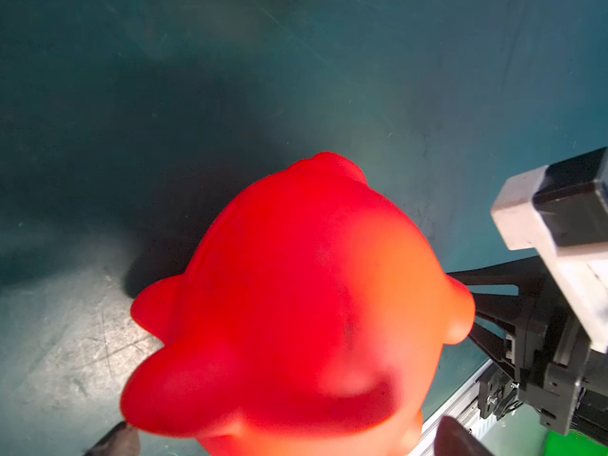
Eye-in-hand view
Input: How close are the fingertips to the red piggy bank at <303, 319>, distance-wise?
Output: I estimate 0.030 metres.
